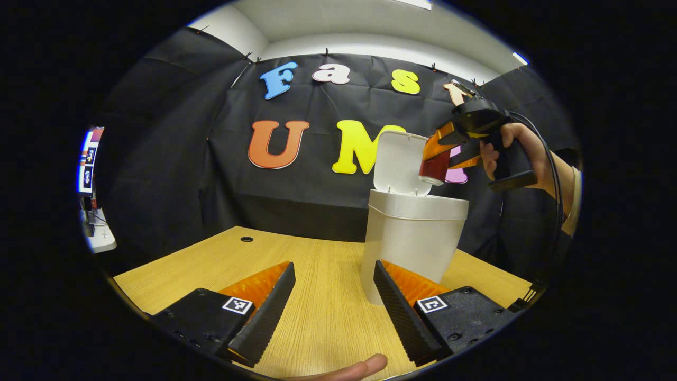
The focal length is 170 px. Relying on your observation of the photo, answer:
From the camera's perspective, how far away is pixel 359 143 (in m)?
0.725

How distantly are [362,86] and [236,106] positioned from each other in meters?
0.697

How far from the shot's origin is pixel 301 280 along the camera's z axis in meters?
0.351

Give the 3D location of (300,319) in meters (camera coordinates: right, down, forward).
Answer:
(-0.062, 0.243, 0.211)

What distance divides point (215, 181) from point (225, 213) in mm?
189

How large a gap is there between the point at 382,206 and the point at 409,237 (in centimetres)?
7.8

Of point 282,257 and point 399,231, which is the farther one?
point 282,257

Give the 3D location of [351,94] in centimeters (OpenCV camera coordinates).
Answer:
(8.0, -59.1, 73.0)

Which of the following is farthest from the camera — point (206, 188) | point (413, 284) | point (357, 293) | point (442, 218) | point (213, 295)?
point (206, 188)

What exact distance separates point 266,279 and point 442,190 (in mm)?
859

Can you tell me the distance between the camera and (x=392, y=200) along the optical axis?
0.253 m

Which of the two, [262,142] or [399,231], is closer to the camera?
[399,231]

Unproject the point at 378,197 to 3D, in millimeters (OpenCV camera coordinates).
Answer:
(81, 4, 311)

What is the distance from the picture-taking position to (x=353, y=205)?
70.4cm

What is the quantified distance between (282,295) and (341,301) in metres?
0.248

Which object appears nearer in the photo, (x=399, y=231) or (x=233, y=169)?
(x=399, y=231)

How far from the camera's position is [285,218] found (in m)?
0.708

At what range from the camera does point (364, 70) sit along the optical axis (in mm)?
741

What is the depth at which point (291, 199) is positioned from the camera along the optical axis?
69.9 cm

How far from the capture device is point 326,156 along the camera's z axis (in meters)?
0.725

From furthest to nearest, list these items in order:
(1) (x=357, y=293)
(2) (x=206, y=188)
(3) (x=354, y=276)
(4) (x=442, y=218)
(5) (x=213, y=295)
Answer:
(2) (x=206, y=188), (3) (x=354, y=276), (1) (x=357, y=293), (4) (x=442, y=218), (5) (x=213, y=295)

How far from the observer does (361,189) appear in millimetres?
719

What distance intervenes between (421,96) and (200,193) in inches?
54.89
